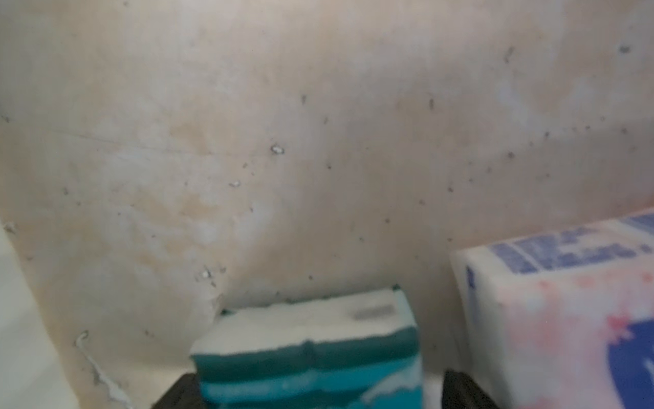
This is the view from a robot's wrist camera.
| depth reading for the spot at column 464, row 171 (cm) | 10 |
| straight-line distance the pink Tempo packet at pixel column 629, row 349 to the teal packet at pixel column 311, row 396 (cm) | 7 |
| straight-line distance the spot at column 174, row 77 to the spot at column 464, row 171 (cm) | 8 |
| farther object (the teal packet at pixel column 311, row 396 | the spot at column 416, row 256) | spot at column 416, row 256 |
